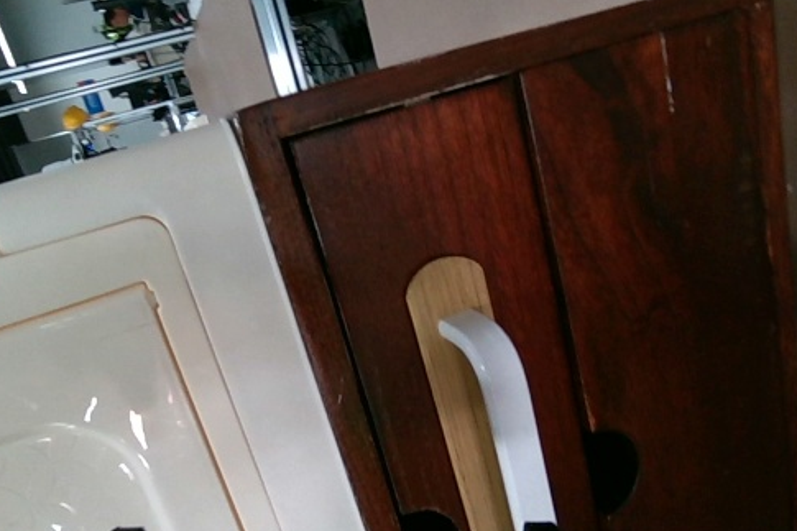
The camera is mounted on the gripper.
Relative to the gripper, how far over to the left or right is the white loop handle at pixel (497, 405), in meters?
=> Right: 0.050 m
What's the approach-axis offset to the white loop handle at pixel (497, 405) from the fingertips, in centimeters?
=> 4.0 cm
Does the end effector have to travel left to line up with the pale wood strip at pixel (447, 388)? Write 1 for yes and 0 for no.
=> 0
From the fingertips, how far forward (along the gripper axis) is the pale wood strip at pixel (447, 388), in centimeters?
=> 6.7 cm
